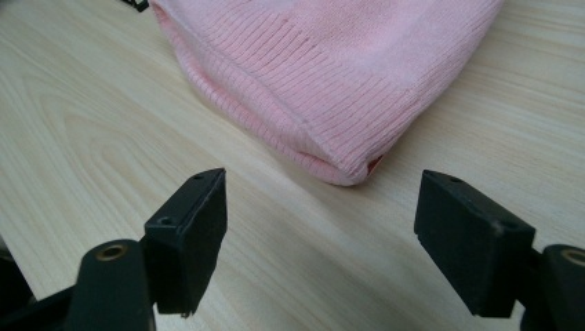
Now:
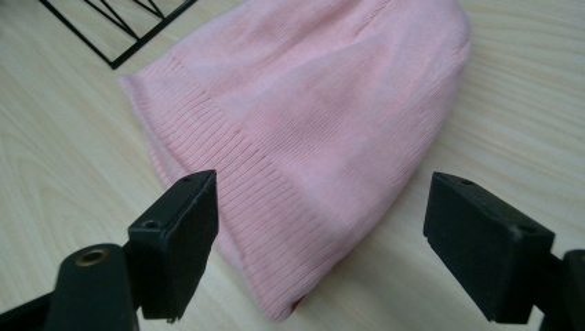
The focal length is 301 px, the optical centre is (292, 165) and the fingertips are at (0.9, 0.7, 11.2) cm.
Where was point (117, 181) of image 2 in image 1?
[149, 101]
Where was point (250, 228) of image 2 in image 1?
[308, 102]
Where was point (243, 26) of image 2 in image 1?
out of view
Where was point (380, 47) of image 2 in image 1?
out of view
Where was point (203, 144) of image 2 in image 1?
[247, 37]
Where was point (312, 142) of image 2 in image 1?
[365, 29]
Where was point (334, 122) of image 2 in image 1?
[387, 7]
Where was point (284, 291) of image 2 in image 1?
[360, 144]
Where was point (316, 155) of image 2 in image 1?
[371, 41]
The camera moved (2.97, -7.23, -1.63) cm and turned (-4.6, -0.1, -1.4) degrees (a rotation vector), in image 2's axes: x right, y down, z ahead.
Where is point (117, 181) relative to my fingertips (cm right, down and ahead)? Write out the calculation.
Same point in image 1: (149, 101)
Lens distortion: small
Corrected for the turn = (149, 101) rotated by (4.6, 0.1, 1.4) degrees = (149, 72)
Shift in y = 72 − 181 = -109 px
Pixels from centre = 72 − 165 = -93 px
Depth = (focal length × move down − pixels from centre × move ahead) / shift = (301 × (-7.23) − (-93) × (-1.63)) / (-109) = (-2176.23 − 151.59) / (-109) = -2327.82 / (-109) = 21.4 cm
Right of the camera = (x − centre x) × depth / focal length = (117 − 292) × 21.4 / 301 = -12.4 cm
Down from the camera = (y − centre y) × depth / focal length = (181 − 165) × 21.4 / 301 = 1.1 cm
Offset = (right, down, depth) − fingertips = (-12.4, 1.1, 21.4) − (0.9, 0.7, 11.2) = (-13.3, 0.4, 10.2) cm
Between the fingers? no
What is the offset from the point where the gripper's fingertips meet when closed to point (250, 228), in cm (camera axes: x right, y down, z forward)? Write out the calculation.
Same point in image 1: (308, 102)
Lens distortion: small
Corrected for the turn = (308, 102) rotated by (4.6, 0.1, 1.4) degrees = (311, 77)
Shift in y = 77 − 228 = -151 px
Pixels from centre = 77 − 165 = -88 px
Depth = (focal length × move down − pixels from centre × move ahead) / shift = (301 × (-7.23) − (-88) × (-1.63)) / (-151) = (-2176.23 − 143.44) / (-151) = -2319.67 / (-151) = 15.4 cm
Right of the camera = (x − centre x) × depth / focal length = (250 − 292) × 15.4 / 301 = -2.1 cm
Down from the camera = (y − centre y) × depth / focal length = (228 − 165) × 15.4 / 301 = 3.2 cm
Offset = (right, down, depth) − fingertips = (-2.1, 3.2, 15.4) − (0.9, 0.7, 11.2) = (-3.0, 2.5, 4.2) cm
Between the fingers? no
